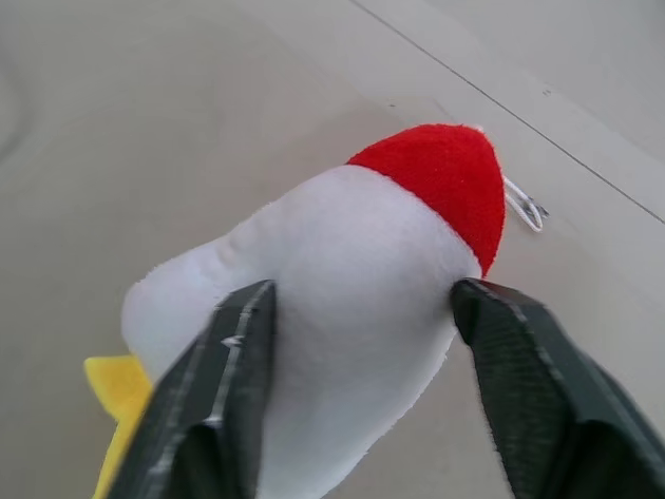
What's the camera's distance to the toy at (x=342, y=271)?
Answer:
around 3.6 in
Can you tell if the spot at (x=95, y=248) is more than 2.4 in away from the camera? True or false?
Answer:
true
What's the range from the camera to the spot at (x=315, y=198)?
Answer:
around 4.1 in
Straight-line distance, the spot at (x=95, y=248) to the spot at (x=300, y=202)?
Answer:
around 2.8 in
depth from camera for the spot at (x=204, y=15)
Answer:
around 6.8 in
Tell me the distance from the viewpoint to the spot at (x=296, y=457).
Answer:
around 3.7 in
